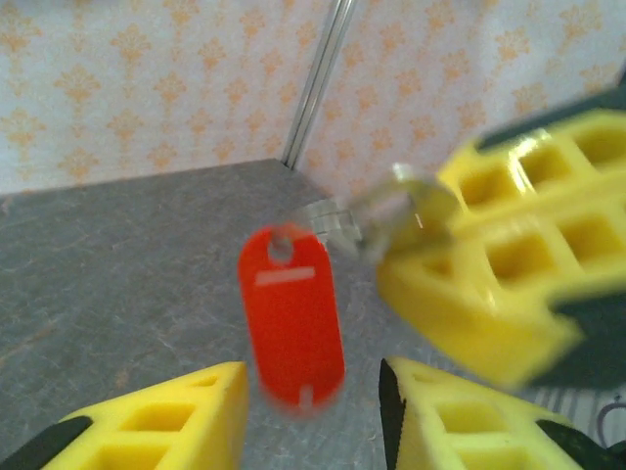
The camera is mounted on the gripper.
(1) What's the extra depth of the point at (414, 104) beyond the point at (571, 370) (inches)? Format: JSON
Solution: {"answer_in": 26.6}
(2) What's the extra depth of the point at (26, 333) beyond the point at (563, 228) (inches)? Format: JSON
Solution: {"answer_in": 12.7}
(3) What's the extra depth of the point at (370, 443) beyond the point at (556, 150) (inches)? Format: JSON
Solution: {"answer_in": 13.6}
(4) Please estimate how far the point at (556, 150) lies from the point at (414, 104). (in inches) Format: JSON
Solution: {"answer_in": 28.7}
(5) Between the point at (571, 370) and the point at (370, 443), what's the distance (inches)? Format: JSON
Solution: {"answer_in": 15.9}
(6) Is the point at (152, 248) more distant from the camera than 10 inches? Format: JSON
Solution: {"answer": true}
